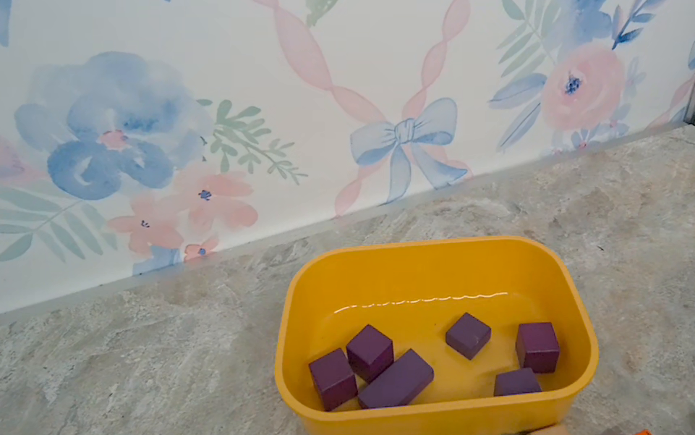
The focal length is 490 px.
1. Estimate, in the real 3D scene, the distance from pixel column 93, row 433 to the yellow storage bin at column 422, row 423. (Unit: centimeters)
Around 26.8 centimetres
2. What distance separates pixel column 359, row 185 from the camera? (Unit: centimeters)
Around 61.6 centimetres
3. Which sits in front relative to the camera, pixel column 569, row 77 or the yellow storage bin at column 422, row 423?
The yellow storage bin at column 422, row 423
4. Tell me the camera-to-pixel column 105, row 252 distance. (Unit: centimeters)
Around 57.3 centimetres
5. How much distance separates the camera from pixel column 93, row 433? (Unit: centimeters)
Around 43.3 centimetres
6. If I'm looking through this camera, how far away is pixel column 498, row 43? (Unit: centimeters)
Around 56.5 centimetres
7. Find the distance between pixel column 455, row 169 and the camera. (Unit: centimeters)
Around 64.3 centimetres
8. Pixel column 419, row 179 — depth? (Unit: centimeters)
Around 63.7 centimetres
